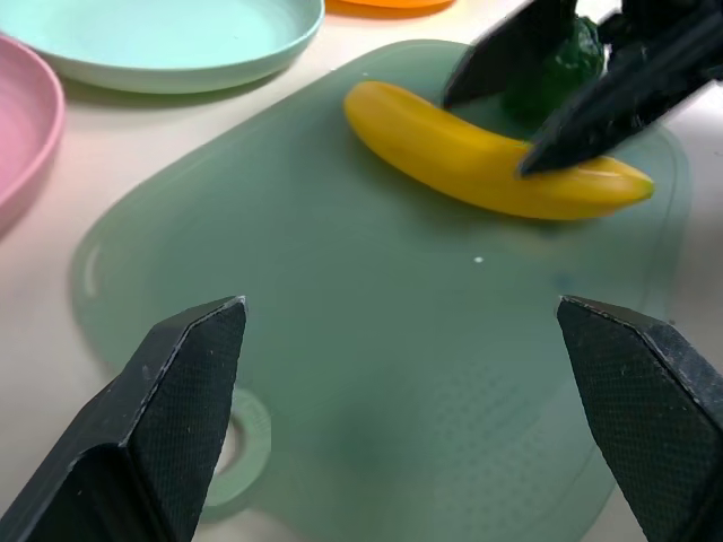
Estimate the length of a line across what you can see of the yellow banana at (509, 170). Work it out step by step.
True size ≈ 13.3 cm
Edges: (346, 116), (621, 207)
Apparent size = √((621 − 346)² + (207 − 116)²) = 290 px
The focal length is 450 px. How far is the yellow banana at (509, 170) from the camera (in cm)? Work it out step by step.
Distance = focal length × true size ÷ apparent size = 450 × 13.3 ÷ 290 = 20.6 cm
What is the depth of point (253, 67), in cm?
23.9
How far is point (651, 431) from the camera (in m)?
0.068
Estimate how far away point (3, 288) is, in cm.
15.9
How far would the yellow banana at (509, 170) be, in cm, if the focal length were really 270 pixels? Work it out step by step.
Distance = focal length × true size ÷ apparent size = 270 × 13.3 ÷ 290 = 12.4 cm
